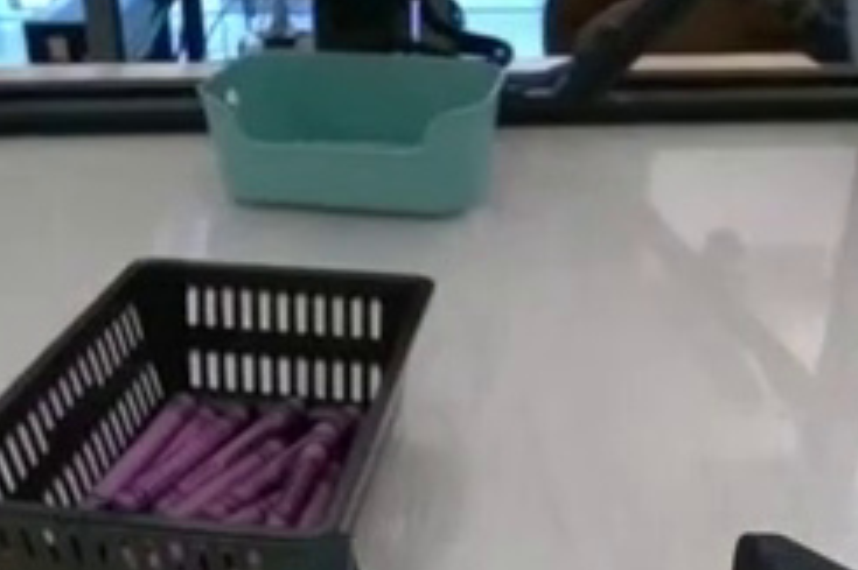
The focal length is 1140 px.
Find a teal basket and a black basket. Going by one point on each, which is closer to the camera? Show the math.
Teal basket: pixel (404, 162), depth ≈ 59.8 cm
Black basket: pixel (215, 330), depth ≈ 43.2 cm
Depths: 43.2 < 59.8
Closer: black basket
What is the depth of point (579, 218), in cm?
62.5
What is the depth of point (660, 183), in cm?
67.6
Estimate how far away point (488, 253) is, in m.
0.585
